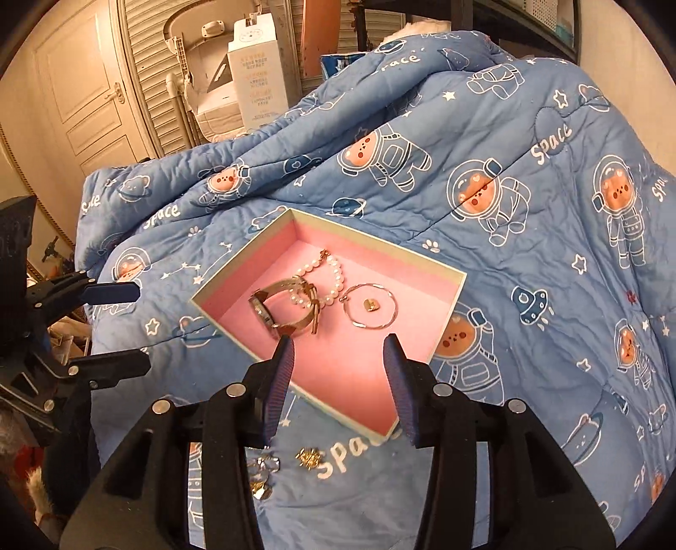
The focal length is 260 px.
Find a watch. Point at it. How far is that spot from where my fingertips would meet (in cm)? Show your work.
Where the fingertips would meet: at (339, 344), depth ≈ 12.9 cm
Watch: at (294, 283), depth ≈ 25.2 cm
Ahead = object depth - fingertip depth = 25.2 - 12.9 = 12.3 cm
Right of the fingertips ≈ -4.3 cm
Down from the fingertips ≈ -2.6 cm
Total distance = √(ahead² + right² + down²) = √(12.3² + (-4.3)² + (-2.6)²) = 13.3 cm
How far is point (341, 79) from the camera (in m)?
0.35
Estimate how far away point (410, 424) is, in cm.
7.0
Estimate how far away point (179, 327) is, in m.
0.24
